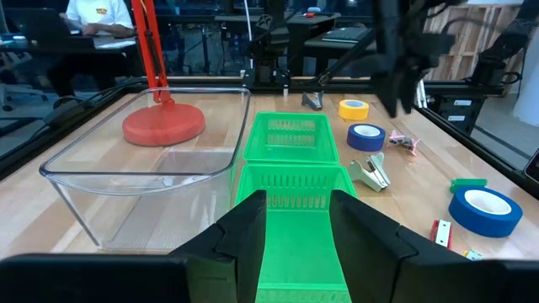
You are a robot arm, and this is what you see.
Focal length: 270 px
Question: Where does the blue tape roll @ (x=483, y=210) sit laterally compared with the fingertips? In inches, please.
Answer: 9.0 right

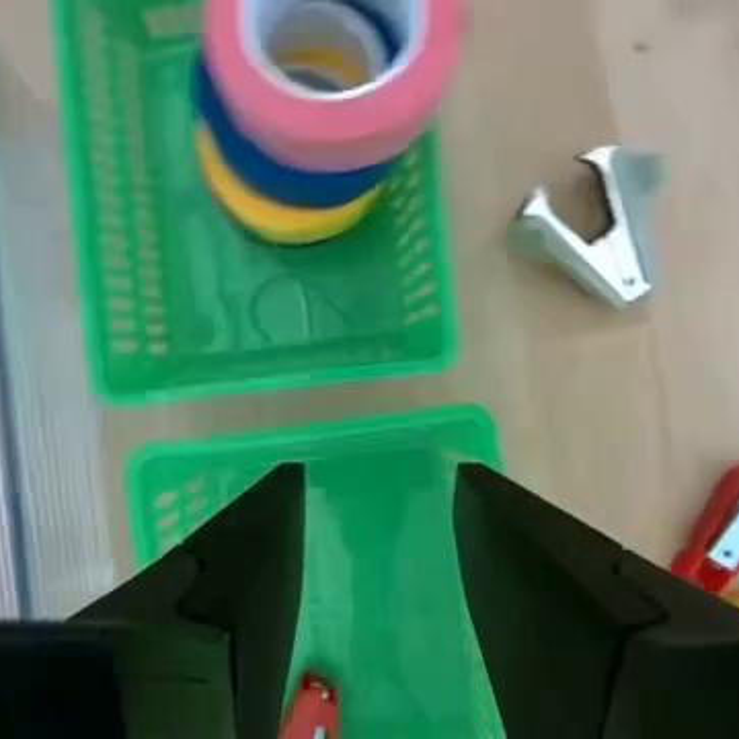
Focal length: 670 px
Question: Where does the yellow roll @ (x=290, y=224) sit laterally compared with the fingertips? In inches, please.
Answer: 0.7 left

